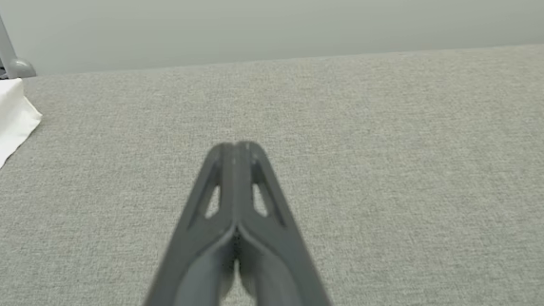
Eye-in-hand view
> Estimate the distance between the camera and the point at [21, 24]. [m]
0.662
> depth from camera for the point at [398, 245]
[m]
0.274
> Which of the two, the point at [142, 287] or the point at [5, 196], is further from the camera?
point at [5, 196]
